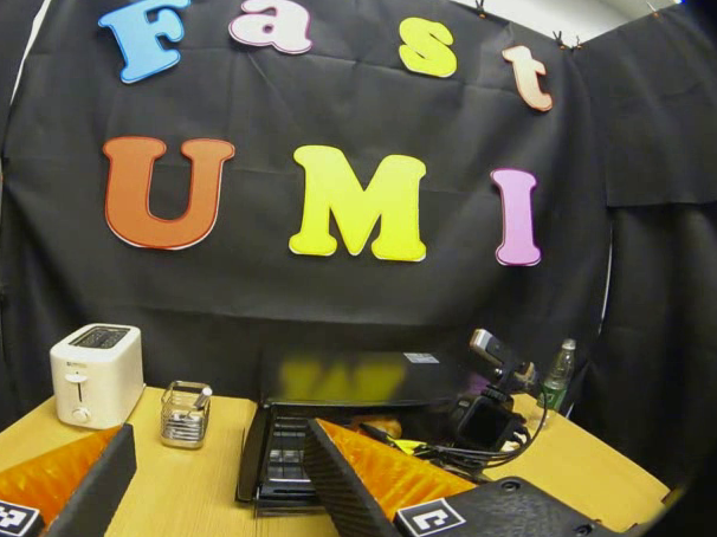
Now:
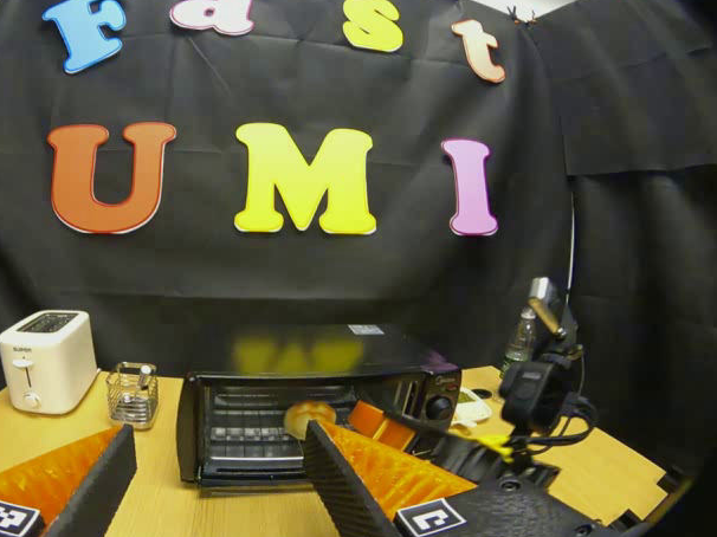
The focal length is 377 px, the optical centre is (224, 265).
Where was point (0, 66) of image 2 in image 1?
[54, 71]
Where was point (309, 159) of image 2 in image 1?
[364, 184]
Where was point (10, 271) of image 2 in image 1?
[58, 281]
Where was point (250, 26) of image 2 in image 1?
[308, 45]
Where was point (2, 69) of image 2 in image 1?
[56, 74]
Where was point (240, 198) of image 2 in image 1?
[296, 220]
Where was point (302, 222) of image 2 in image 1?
[355, 247]
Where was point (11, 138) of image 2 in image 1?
[65, 146]
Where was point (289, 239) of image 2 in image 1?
[341, 263]
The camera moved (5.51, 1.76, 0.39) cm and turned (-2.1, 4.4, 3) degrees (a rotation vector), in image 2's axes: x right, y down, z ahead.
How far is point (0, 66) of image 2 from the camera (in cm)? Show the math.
Same point in image 1: (54, 71)
Lens distortion: too large to triangulate
Estimated depth ≈ 74.7 cm
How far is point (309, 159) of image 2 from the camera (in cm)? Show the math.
Same point in image 1: (364, 184)
Lens distortion: too large to triangulate
Estimated depth ≈ 83.2 cm
